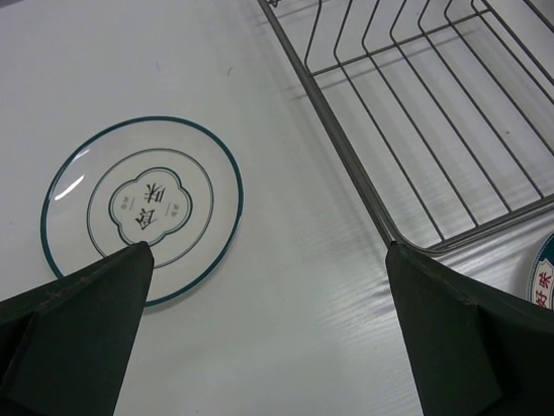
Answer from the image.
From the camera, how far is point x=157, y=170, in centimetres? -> Roughly 37.4 centimetres from the viewpoint.
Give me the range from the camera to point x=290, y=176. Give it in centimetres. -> Around 36.3 centimetres.
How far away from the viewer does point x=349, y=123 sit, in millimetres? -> About 377 millimetres from the camera.
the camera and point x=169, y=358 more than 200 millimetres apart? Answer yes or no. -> yes
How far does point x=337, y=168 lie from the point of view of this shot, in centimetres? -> About 36.1 centimetres.
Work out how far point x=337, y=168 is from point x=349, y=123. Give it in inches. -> 1.9 inches or so.
